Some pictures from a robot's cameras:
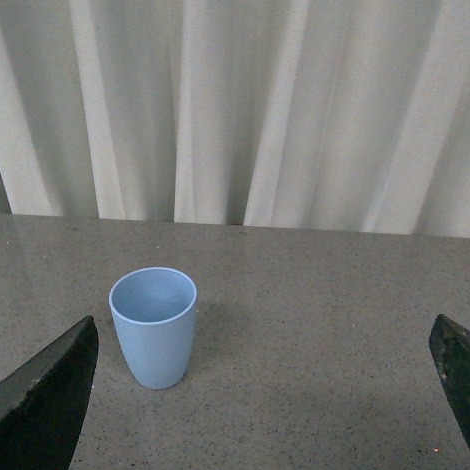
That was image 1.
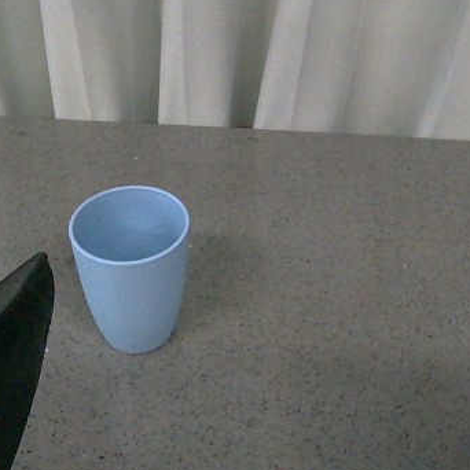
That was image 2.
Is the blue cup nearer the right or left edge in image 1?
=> Left
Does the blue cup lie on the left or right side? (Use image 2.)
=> Left
